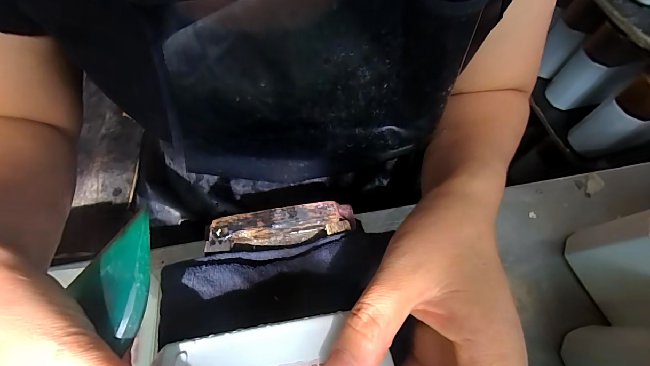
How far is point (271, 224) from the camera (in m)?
0.22
